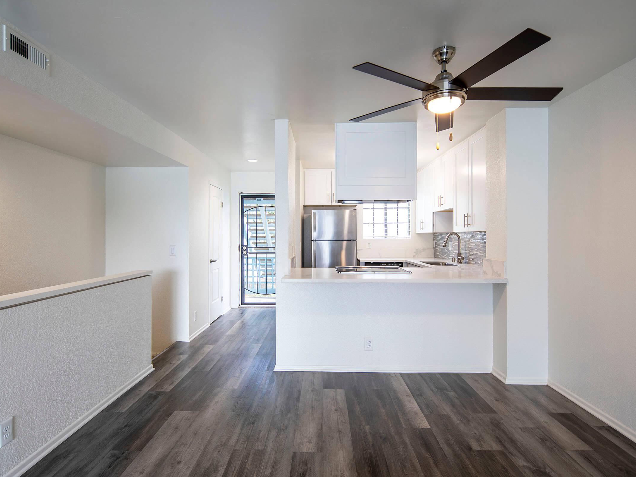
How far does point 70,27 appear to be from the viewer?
1713 mm

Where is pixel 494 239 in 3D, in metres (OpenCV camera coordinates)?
(1.53, 0.01, 2.96)

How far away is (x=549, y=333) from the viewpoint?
2.78 m

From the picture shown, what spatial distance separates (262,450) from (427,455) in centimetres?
92

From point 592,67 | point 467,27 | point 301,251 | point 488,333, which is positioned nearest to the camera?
point 467,27

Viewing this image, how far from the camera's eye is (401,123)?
10.5 ft

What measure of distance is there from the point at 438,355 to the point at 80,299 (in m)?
2.83

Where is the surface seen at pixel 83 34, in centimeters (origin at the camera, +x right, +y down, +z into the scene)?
(-121, -106, 177)

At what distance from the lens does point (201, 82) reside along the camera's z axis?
2.30m

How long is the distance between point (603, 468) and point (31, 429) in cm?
303

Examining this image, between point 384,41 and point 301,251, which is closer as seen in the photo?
point 384,41

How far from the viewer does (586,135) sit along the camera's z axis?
2.39 metres

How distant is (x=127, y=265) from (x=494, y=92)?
3879 mm

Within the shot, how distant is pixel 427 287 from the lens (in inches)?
120

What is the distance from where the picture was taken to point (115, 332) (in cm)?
255

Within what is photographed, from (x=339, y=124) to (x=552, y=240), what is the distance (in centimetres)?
204

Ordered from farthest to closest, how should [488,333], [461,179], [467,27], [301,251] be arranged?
[301,251]
[461,179]
[488,333]
[467,27]

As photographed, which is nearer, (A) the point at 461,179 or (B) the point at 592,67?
(B) the point at 592,67

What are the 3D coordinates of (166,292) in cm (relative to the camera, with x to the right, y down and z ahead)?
(-173, 62, 390)

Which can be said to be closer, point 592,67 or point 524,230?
point 592,67

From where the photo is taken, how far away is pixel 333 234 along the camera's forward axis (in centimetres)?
475

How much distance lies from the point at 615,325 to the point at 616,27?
1.71 metres

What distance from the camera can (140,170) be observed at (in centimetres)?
385
